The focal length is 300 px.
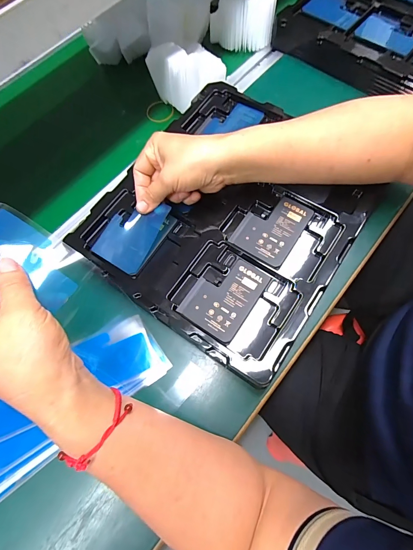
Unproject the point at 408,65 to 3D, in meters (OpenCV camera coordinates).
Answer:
(0.294, -0.306, 0.435)

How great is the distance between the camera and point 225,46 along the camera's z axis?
515 millimetres

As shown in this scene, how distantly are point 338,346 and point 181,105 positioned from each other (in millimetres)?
459

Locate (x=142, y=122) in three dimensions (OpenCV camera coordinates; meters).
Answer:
(-0.103, -0.243, 0.475)

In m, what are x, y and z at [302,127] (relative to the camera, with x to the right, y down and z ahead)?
(0.097, -0.150, 0.304)

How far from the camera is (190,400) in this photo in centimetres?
31.7

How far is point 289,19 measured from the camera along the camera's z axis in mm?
482

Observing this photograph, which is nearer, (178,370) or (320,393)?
(178,370)

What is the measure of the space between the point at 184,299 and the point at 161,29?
45.6cm

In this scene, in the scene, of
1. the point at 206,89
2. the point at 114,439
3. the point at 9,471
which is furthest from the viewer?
the point at 206,89

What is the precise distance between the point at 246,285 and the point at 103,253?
16.8 cm

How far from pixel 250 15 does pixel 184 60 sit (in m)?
0.165

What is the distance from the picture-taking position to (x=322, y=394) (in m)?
0.438

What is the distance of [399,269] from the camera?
0.472 metres

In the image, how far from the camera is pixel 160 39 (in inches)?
19.35

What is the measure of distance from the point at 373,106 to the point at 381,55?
0.226m

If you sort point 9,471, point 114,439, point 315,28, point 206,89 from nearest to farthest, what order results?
point 114,439, point 9,471, point 206,89, point 315,28

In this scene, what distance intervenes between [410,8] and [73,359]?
70.6 cm

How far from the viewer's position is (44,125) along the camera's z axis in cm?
44.9

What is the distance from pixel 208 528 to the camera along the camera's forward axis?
227mm

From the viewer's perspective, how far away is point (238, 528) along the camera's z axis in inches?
9.09

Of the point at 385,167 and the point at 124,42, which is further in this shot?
the point at 124,42

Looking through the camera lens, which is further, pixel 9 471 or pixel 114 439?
pixel 9 471
